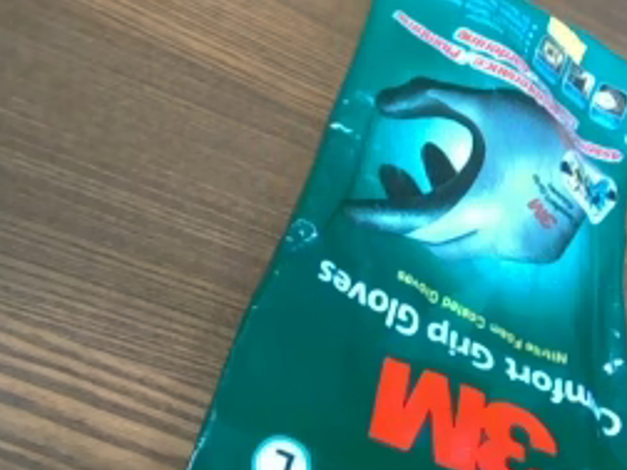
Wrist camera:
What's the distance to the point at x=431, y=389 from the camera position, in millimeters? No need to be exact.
about 245 millimetres
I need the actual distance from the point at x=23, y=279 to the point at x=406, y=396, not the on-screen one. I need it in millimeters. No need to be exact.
about 116 millimetres
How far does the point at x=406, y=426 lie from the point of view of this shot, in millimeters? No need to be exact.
about 234 millimetres
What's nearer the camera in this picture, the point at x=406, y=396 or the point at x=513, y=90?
the point at x=406, y=396
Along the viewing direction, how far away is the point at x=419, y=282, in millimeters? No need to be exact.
about 266 millimetres
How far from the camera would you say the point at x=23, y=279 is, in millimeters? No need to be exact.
about 222 millimetres
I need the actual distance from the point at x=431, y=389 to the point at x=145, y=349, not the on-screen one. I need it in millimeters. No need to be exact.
about 86 millimetres
